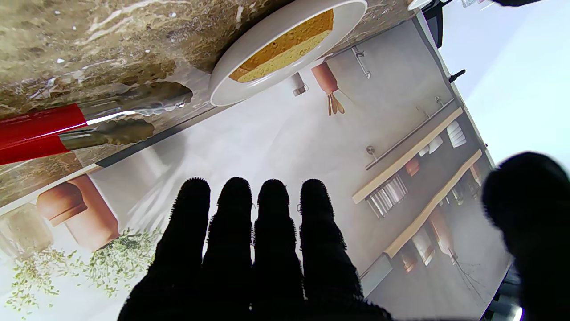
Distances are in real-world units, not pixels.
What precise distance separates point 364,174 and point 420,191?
27.1cm

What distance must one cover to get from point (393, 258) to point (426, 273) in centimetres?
16.8

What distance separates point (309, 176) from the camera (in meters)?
0.76

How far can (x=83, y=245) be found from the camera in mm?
528

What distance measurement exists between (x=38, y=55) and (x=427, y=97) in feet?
3.87

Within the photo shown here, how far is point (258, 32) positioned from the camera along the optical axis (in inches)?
9.95

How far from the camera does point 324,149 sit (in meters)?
0.79

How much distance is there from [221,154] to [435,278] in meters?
0.90

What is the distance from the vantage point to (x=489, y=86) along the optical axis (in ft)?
4.01

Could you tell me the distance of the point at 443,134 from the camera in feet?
3.36

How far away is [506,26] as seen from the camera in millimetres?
1105

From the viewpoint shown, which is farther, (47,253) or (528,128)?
(528,128)

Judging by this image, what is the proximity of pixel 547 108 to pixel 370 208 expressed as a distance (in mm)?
1041

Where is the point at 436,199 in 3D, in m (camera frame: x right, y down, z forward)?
(0.626, 0.157, 0.953)

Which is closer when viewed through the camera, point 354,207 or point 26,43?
point 26,43

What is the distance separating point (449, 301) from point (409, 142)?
0.61 m

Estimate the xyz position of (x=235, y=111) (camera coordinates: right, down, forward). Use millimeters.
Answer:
(-121, -140, 704)

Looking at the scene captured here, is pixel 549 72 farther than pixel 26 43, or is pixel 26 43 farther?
pixel 549 72

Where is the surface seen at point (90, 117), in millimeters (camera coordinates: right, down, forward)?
(-177, -39, 228)

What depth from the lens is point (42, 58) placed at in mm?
158

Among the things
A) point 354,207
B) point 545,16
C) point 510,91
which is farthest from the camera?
point 510,91

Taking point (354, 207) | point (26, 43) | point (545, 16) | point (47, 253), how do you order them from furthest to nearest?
point (545, 16) > point (354, 207) > point (47, 253) > point (26, 43)

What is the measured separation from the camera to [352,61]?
885 millimetres
